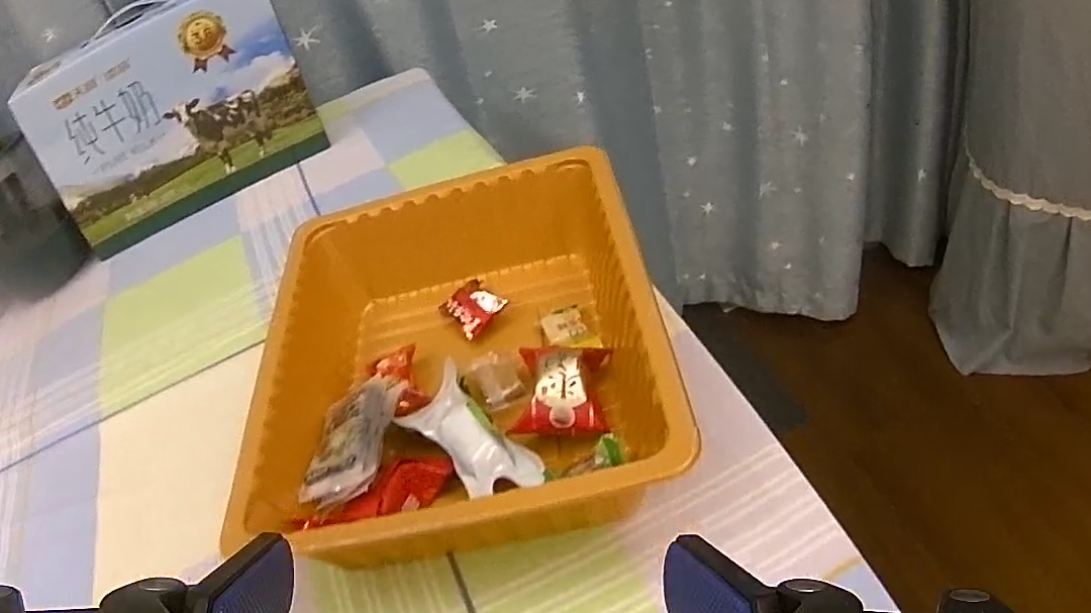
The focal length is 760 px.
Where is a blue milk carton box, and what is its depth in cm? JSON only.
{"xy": [169, 112], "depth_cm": 65.7}
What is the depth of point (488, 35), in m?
0.92
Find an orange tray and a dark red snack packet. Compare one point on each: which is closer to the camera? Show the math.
Orange tray: at (544, 230), depth ≈ 49.8 cm
Dark red snack packet: at (562, 403), depth ≈ 38.1 cm
Comparison: 38.1 < 49.8
Closer: dark red snack packet
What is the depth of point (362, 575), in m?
0.37
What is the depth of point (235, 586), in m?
0.10
